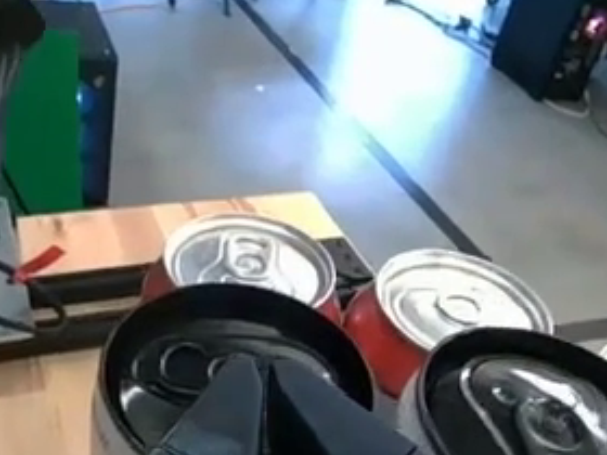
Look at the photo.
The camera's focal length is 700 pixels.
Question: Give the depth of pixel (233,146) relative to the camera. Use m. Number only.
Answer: 2.576

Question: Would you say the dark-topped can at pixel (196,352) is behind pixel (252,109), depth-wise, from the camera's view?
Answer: no

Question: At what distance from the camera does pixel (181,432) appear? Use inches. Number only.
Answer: 3.0

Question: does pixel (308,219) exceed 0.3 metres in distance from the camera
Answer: yes

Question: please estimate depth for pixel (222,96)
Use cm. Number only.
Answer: 289.9

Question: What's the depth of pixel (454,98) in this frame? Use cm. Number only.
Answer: 323.8

